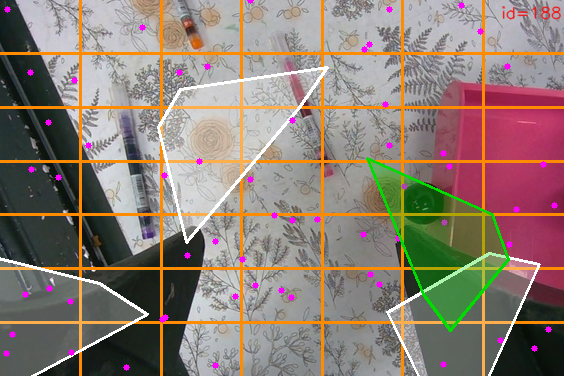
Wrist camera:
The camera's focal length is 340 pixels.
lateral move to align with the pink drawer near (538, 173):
18.2 cm to the right.
